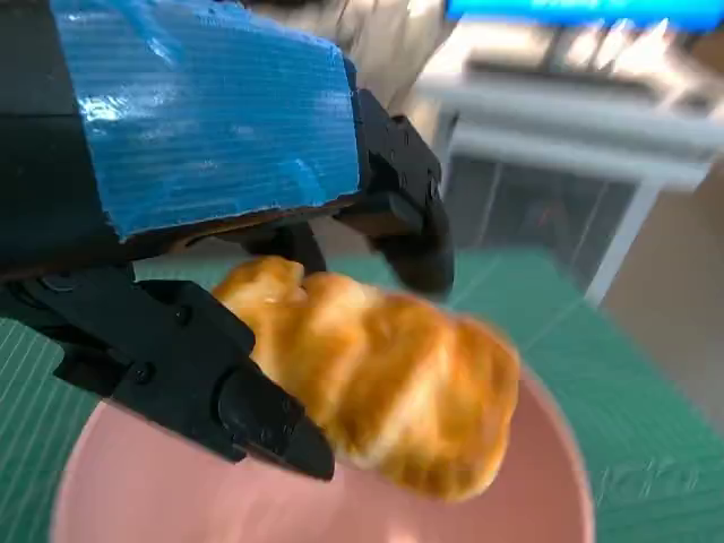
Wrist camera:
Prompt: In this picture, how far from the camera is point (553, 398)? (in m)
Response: That's 0.329 m.

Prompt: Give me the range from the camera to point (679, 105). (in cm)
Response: Roughly 92.7 cm.

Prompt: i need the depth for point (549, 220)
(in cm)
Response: Its depth is about 139.0 cm.

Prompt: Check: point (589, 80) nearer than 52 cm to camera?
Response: nope

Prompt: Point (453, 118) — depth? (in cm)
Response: Point (453, 118) sits about 100.7 cm away.

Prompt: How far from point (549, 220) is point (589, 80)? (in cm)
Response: 45.5 cm or so.

